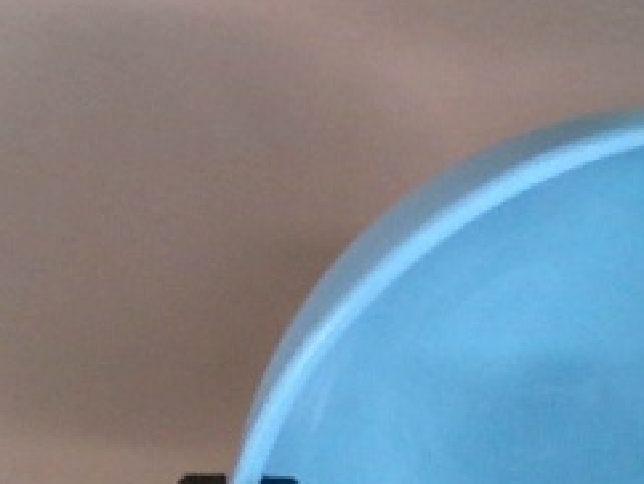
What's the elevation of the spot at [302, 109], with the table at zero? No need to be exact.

~0 inches.

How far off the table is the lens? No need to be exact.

~12 inches.

